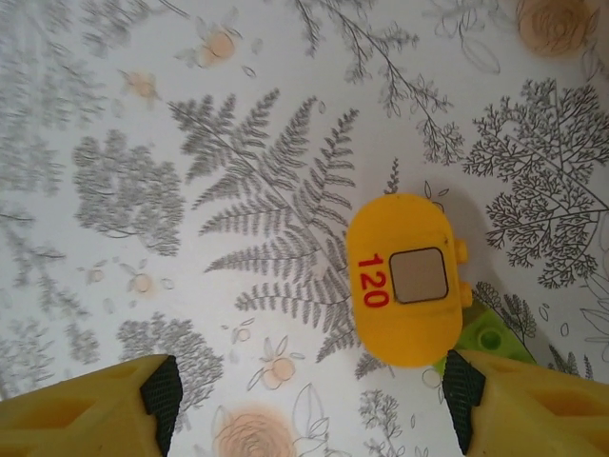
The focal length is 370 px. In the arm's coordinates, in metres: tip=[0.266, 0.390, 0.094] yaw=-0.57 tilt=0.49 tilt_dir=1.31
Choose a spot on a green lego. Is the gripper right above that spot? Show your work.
Green lego: pixel (485, 333)
Spot straight below the gripper: (336, 311)
Gap right in the picture ≈ 0.058 m
Gap up in the picture ≈ -0.004 m
Picture right, in the arm's axes = (cos(yaw), sin(yaw)) = (cos(-0.57), sin(-0.57)) = (0.842, -0.540)
Picture up, in the arm's axes = (-sin(yaw), cos(yaw)) = (0.540, 0.842)
Move = gap right × picture right + gap up × picture up = 0.058 × (0.842, -0.540) + (-0.004) × (0.540, 0.842) = (0.047, -0.035) m
Goal = tip + move = (0.266, 0.390) + (0.047, -0.035) = (0.313, 0.355) m
Distance to move = √(0.047² + (-0.035)²) = 0.059 m
Lined up (within 0.02 m)? 0.059 ≥ 0.02, so no
